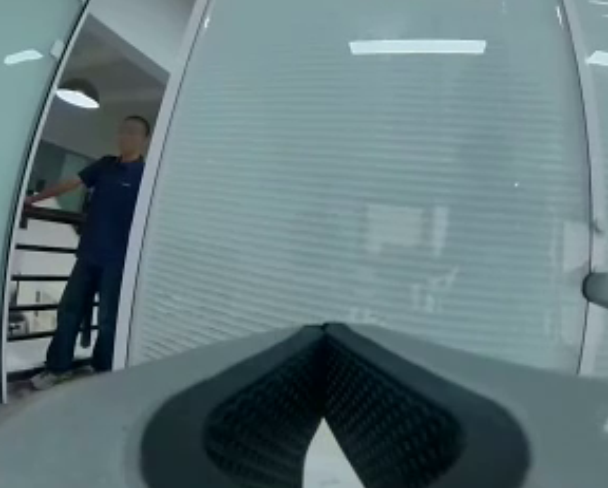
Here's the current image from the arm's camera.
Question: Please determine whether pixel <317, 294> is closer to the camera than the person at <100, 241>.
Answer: Yep.

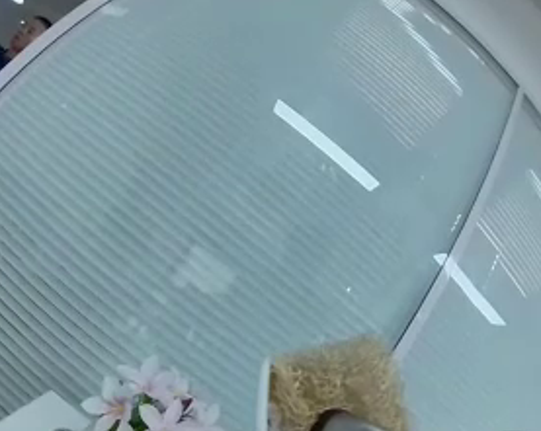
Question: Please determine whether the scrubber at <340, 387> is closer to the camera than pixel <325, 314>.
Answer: Yep.

